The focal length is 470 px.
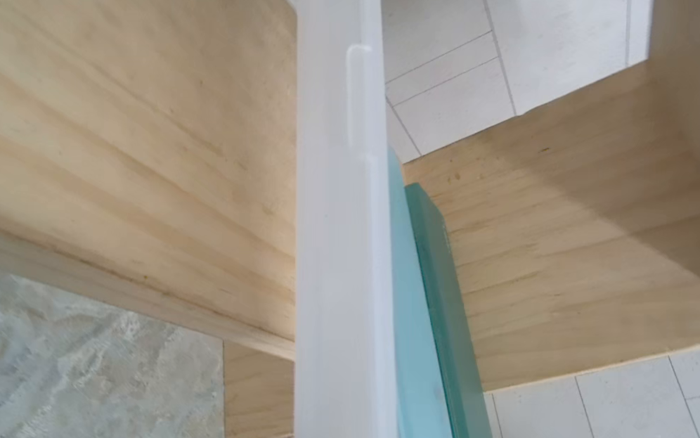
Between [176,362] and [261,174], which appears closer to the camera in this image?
[261,174]

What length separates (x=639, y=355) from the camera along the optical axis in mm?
287

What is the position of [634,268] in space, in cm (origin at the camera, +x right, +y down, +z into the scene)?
(18.6, 3.1, 30.5)

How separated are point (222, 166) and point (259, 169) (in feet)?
0.08

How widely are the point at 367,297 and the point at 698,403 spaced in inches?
29.55

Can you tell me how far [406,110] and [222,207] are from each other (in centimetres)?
44.6

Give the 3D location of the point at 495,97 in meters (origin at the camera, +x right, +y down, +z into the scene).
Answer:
(0.172, -0.131, 0.569)

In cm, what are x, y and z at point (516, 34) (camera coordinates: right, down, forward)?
(17.0, -17.4, 49.7)

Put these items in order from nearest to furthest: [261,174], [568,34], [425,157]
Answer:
[261,174]
[425,157]
[568,34]

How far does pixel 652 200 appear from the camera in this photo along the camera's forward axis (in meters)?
0.31

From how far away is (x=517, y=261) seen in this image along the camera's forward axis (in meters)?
0.34

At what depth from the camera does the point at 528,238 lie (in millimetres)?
344

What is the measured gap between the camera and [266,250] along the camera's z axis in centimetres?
17.4

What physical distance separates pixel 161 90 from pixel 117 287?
6.2 cm

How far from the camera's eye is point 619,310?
0.30 m

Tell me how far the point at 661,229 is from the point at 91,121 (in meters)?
0.33

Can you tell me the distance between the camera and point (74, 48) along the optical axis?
125 millimetres

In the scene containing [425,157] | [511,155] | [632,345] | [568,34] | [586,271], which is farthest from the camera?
[568,34]

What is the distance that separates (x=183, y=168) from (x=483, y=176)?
0.28 meters

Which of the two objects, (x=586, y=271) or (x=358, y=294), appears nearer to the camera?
(x=358, y=294)

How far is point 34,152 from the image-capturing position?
105mm

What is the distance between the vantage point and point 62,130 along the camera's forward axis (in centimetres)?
11.3
